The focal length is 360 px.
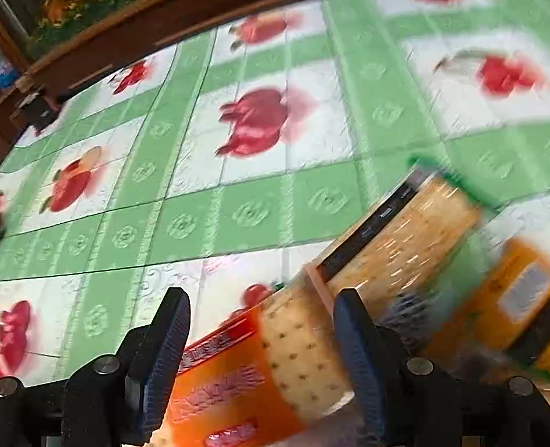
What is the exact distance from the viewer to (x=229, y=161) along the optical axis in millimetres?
260

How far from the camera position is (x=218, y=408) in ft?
0.418

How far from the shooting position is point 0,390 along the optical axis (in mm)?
60

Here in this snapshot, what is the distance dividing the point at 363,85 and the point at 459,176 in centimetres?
11.7

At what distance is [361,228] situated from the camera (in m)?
0.167

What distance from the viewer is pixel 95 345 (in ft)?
0.654

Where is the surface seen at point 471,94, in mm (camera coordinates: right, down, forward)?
(144, -92, 220)

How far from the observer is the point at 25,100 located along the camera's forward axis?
0.449 m

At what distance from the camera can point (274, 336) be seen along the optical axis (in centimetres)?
13.3

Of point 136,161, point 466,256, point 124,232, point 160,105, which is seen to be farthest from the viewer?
point 160,105

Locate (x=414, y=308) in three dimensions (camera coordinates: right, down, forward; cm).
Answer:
(5.2, 3.2, 12.4)

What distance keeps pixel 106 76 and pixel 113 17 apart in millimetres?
700

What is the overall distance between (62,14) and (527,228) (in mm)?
1413

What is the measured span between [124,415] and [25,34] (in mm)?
1529

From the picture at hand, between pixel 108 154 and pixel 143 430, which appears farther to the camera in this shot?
pixel 108 154

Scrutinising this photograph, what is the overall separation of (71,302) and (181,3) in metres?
1.041

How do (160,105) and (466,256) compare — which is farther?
(160,105)

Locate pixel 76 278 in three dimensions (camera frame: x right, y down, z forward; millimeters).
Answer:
(-151, 44, 241)

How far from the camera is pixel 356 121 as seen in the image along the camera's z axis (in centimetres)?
24.2

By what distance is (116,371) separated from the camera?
0.243 ft

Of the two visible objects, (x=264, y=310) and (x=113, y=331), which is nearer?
(x=264, y=310)

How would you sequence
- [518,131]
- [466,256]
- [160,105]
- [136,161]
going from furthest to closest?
[160,105]
[136,161]
[518,131]
[466,256]

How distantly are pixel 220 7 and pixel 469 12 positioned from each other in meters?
0.896
